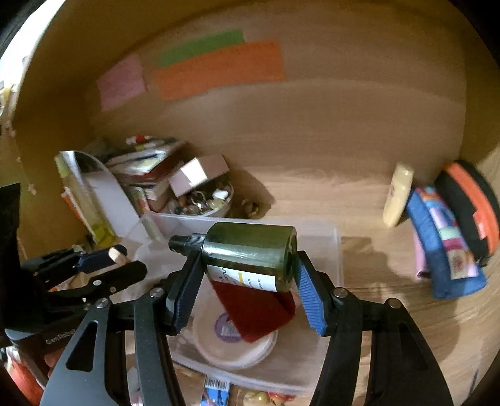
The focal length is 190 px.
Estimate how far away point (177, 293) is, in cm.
7.4
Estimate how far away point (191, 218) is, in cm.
23.6
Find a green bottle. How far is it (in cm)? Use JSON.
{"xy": [242, 254], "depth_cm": 10.5}
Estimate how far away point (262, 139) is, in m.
0.28
